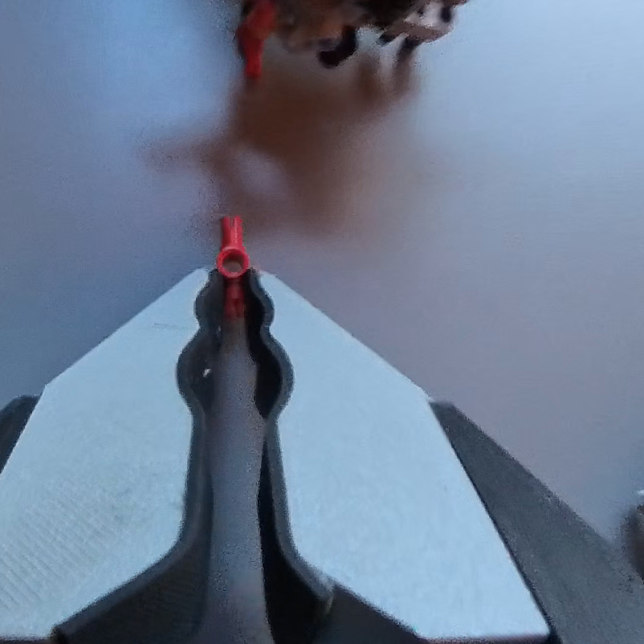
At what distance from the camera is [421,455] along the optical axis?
0.088m

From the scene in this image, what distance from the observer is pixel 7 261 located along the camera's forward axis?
15.5 centimetres

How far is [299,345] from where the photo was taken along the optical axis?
108 mm

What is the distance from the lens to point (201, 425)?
9.0 cm

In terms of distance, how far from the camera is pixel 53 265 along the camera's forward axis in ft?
0.511

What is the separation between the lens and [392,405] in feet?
0.320

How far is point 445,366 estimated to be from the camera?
16.0 cm

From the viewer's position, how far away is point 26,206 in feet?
0.522
